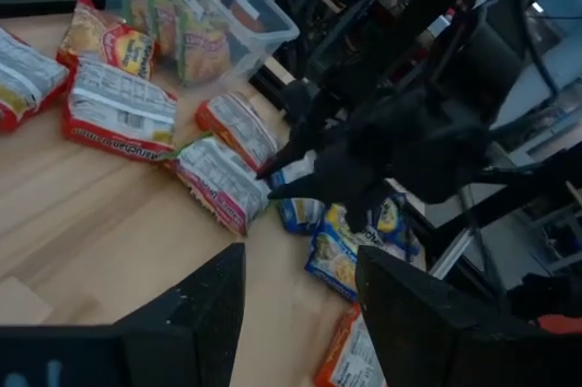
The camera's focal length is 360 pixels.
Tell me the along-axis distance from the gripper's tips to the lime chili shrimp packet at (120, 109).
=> 31.1 centimeters
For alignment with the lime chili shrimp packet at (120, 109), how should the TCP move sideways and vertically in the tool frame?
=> 18.2 centimeters left, 1.6 centimeters up
